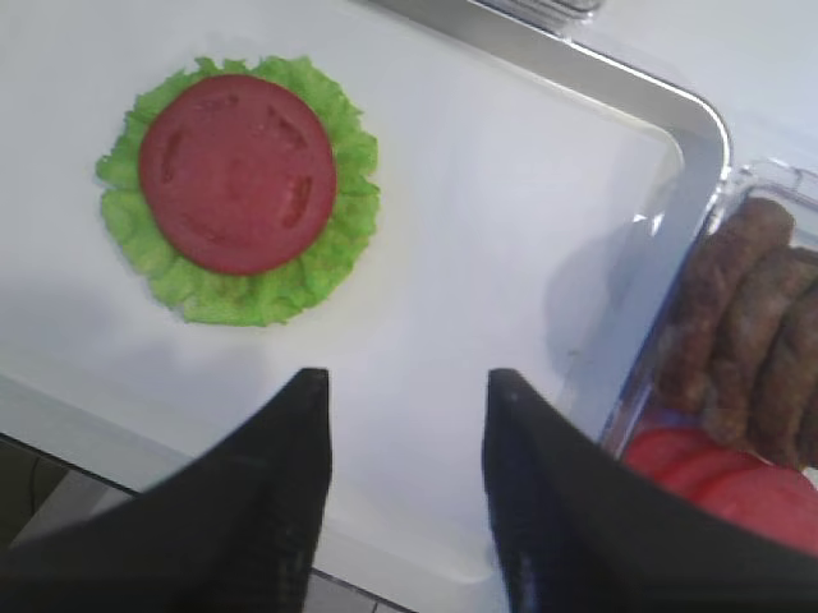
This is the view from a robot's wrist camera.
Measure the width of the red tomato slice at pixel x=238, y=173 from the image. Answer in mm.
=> 83 mm
